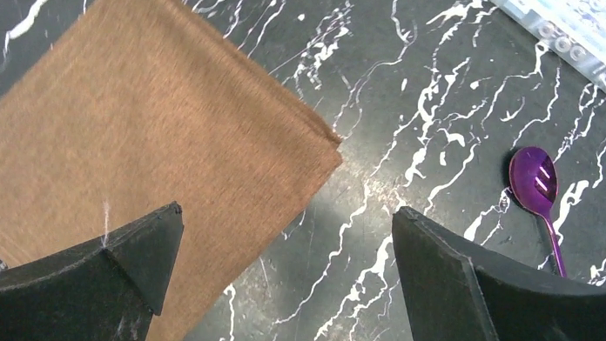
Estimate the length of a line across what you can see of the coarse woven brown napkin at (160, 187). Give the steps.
Real size ≈ 24.0 cm
Edge pixels: (29, 71), (247, 264)
Size in pixels = √((247 − 29)² + (264 − 71)²) = 291 px
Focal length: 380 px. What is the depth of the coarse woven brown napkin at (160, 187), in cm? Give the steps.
Distance from the camera = focal length × real size / size in pixels = 380 × 24.0 / 291 = 31.3 cm
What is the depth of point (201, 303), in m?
0.281
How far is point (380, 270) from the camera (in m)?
0.305
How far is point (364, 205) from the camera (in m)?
0.308
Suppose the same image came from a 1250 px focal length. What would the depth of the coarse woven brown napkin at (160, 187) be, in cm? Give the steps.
Distance from the camera = focal length × real size / size in pixels = 1250 × 24.0 / 291 = 103.1 cm
